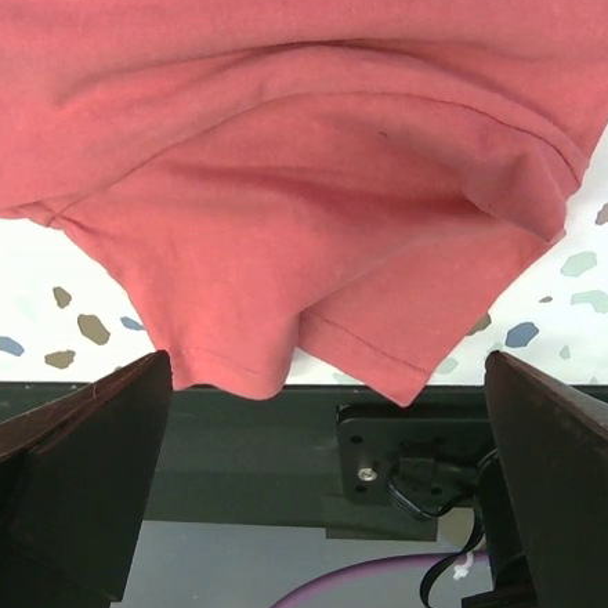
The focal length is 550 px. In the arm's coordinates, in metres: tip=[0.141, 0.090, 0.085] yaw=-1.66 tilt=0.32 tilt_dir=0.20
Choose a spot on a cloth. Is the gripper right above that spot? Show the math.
Cloth: at (260, 137)
Going straight down, the gripper lands at: (346, 239)
Gap right in the image ≈ -0.032 m
Gap up in the image ≈ 0.038 m
Image right, in the arm's axes = (cos(yaw), sin(yaw)) = (cos(-1.66), sin(-1.66)) = (-0.089, -0.996)
Image up, in the arm's axes = (-sin(yaw), cos(yaw)) = (0.996, -0.089)
Move = gap right × image right + gap up × image up = -0.032 × (-0.089, -0.996) + 0.038 × (0.996, -0.089) = (0.041, 0.028) m
Goal = tip + move = (0.141, 0.090) + (0.041, 0.028) = (0.182, 0.118) m
Length of the move = √(0.041² + 0.028²) = 0.050 m
Lined up (within 0.02 m)? 0.050 ≥ 0.02, so no
